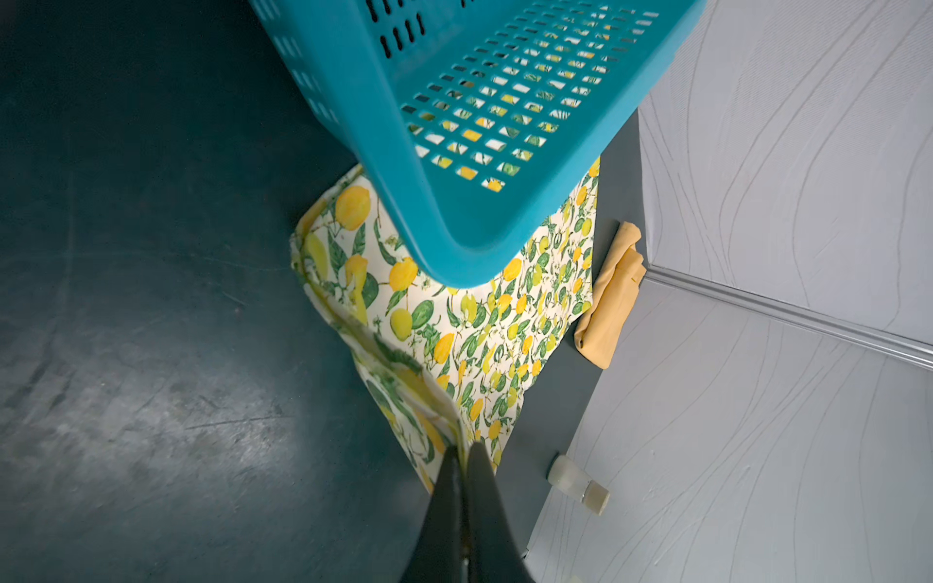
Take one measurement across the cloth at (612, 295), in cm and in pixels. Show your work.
Real size: about 21.7 cm
Edges: (588, 358), (639, 230)
Size in the image = sqrt((639 - 588)^2 + (358 - 230)^2) = 138 px
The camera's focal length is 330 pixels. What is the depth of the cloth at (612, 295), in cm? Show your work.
Distance = focal length * real size / size in the image = 330 * 21.7 / 138 = 51.9 cm
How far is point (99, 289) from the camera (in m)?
0.120
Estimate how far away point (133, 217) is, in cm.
12.1
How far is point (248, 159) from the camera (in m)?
0.141
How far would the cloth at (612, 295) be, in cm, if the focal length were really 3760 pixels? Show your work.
Distance = focal length * real size / size in the image = 3760 * 21.7 / 138 = 591.2 cm
